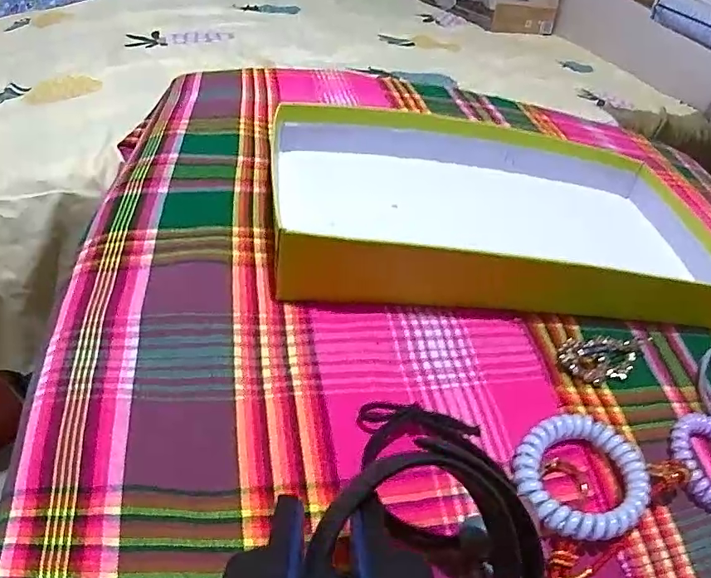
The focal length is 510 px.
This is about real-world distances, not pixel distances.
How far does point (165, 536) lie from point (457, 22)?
4.998ft

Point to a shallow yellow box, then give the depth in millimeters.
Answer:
(498, 280), 213 millimeters

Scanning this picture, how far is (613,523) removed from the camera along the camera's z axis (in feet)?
0.454

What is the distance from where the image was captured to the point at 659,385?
0.212m

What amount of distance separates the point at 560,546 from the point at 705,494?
80mm

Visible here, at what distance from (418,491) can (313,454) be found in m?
0.036

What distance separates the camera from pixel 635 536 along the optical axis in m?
0.149

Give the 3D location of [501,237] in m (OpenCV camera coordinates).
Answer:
(0.081, -0.030, 0.276)

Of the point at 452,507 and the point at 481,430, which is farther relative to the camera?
the point at 481,430

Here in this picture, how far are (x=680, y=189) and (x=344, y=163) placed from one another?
0.350 meters

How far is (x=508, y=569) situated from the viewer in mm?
114

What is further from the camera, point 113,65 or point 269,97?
point 113,65

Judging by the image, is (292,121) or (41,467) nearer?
(41,467)

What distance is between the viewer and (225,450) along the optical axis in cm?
15.3

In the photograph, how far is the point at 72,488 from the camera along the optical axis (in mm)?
130

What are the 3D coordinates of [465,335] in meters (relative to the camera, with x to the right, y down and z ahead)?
(0.046, 0.019, 0.210)

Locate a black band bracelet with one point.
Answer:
(440, 471)

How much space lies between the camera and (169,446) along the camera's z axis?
0.149m

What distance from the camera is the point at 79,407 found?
0.153 meters
